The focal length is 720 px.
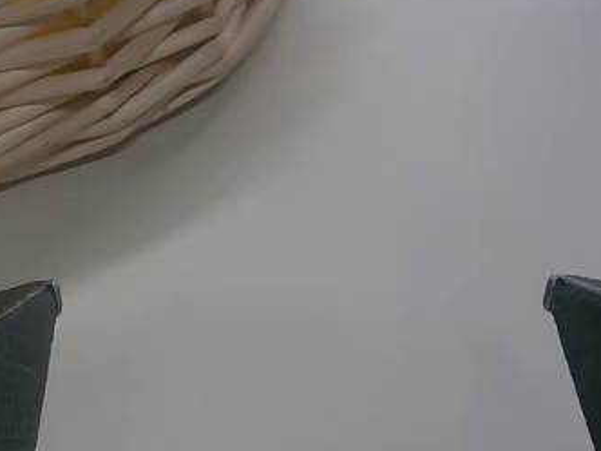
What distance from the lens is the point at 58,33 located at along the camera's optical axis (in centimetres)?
15.0

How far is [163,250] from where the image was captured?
162 millimetres

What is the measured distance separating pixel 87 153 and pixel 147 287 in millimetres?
41

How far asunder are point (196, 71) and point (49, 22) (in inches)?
1.58

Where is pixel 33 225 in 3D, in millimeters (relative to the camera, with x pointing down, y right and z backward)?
(0, -65, -168)

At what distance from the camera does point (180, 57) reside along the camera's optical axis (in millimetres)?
174

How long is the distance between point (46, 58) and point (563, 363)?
117mm

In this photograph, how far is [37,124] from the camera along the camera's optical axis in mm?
159

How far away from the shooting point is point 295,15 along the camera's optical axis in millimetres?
223

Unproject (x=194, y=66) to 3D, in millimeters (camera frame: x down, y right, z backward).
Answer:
(-39, -26, -176)

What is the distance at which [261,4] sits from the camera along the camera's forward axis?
0.627 feet

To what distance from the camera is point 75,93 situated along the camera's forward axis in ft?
0.521

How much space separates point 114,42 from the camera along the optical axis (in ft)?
0.521

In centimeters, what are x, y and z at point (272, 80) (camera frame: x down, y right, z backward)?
(-4.1, -0.8, -20.3)

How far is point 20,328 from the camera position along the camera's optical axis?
0.274 feet
